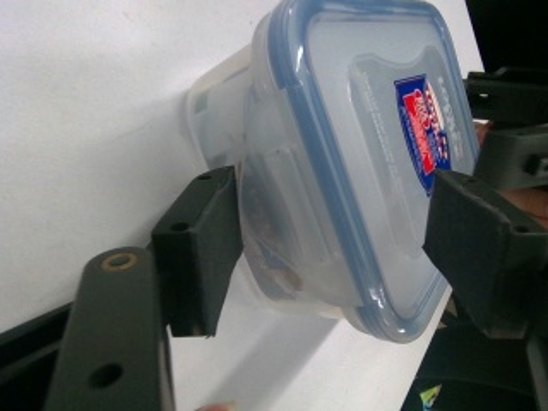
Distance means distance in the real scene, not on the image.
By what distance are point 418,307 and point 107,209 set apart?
8.4cm

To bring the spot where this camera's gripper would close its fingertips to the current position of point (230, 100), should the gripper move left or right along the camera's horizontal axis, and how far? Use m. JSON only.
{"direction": "left", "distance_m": 0.026}

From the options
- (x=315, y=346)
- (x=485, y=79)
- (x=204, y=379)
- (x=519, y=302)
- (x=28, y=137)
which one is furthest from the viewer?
(x=485, y=79)

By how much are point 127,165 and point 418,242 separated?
0.261 feet

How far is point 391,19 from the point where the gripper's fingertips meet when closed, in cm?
5.9

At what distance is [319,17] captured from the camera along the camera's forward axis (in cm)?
8.4

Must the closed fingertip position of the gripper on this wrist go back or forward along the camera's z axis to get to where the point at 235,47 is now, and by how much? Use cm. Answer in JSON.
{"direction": "forward", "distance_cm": 2.8}

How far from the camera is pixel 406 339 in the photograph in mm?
91

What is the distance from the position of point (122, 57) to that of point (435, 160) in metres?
0.10

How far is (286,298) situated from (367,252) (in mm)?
38

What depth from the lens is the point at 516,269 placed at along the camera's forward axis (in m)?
0.06

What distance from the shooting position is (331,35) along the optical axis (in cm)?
8.7

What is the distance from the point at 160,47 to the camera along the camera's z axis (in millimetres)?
113

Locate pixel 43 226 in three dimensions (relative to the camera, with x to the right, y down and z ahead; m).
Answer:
(-0.050, 0.005, 0.085)

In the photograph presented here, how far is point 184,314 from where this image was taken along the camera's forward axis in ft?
0.23

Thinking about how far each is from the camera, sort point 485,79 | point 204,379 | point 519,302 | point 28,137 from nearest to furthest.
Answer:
point 519,302, point 28,137, point 204,379, point 485,79

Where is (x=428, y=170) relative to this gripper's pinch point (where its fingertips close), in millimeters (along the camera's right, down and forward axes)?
(34, -7, 7)

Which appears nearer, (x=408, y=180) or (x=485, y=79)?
(x=408, y=180)

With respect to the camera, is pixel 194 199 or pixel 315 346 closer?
pixel 194 199

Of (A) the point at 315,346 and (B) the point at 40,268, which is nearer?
(B) the point at 40,268

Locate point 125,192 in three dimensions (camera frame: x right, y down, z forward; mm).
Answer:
(-38, -3, 99)

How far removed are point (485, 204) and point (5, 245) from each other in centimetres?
9.6

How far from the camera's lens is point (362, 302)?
0.273ft

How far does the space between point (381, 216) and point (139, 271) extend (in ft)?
0.18

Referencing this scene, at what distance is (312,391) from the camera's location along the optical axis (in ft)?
0.45

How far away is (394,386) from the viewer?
179 mm

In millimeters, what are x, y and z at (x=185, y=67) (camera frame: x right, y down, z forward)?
(-27, -43, 118)
